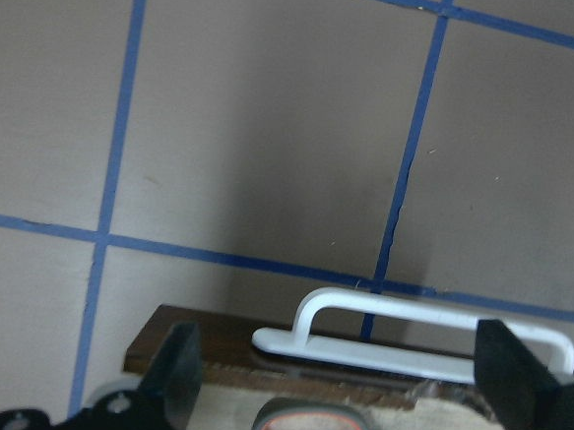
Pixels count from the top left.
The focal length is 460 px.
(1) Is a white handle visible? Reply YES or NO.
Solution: YES
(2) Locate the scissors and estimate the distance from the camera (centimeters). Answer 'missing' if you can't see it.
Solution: missing
